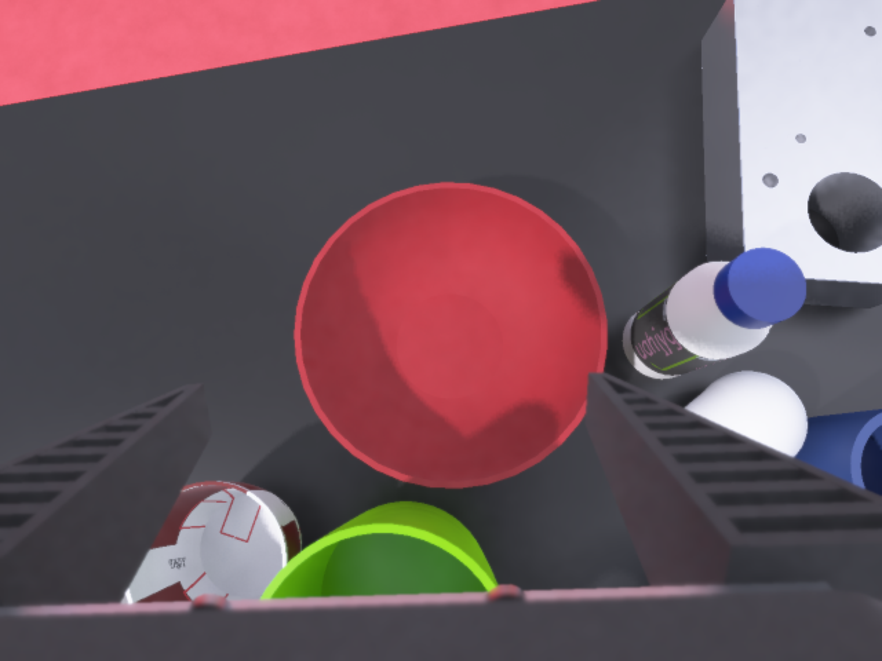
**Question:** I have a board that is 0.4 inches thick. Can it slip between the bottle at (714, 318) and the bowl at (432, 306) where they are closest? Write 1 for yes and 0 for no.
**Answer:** 1

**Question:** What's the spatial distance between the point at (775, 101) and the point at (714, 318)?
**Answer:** 6.3 inches

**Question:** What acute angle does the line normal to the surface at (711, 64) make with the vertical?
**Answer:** 90 deg

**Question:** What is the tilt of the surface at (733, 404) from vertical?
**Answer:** 48 deg

